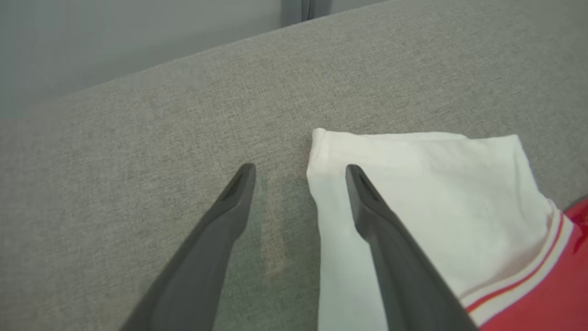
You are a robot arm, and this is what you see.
Prompt: Tell me the distance between the camera and point x=501, y=98. Answer in cm. A rough figure will do. Answer in JSON.
Response: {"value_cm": 15}

Prompt: How far away from the viewer does point x=86, y=104 sit? Answer in cm. A rough figure will do. Answer in JSON.
Response: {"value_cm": 14}

Prompt: How far does point x=501, y=98 sit from point x=131, y=229? Answer in cm. A rough figure will do. Answer in JSON.
Response: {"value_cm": 24}

Prompt: What's the distance to point x=131, y=229 from the camera position? Answer in cm. A rough figure will do. Answer in JSON.
Response: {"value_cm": 11}

Prompt: What depth does the camera see point x=127, y=159 at? Answer in cm. A rough figure will do. Answer in JSON.
Response: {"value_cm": 13}

Prompt: is point x=361, y=123 closer than 30 cm to the camera
Answer in JSON.
Response: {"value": true}

Prompt: Find how much deeper point x=272, y=58 is than point x=296, y=142 in this image. Answer in cm. A rough figure will do. Answer in JSON.
Response: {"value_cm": 2}

